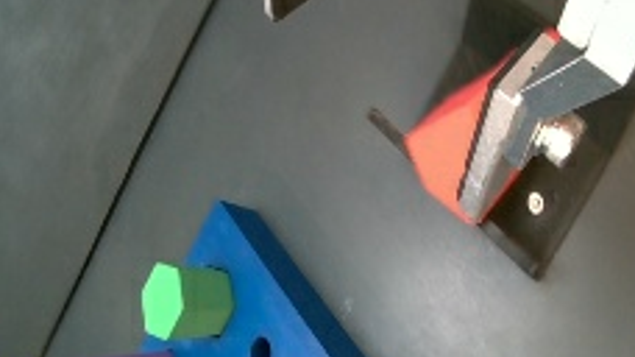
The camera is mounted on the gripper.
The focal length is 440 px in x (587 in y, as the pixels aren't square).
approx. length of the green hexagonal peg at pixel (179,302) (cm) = 6.2
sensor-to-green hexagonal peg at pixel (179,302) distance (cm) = 29.1
